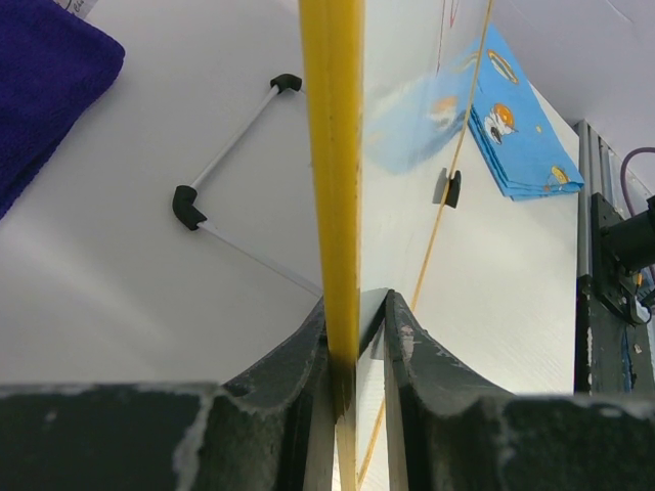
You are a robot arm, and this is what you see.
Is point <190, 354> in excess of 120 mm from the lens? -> yes
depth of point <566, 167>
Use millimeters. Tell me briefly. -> 544 mm, roughly.
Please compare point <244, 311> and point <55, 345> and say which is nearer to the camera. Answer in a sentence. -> Point <55, 345> sits closer.
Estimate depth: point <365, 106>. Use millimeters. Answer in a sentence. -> The depth is 66 mm.
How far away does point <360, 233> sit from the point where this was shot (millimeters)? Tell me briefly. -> Maybe 80 mm.
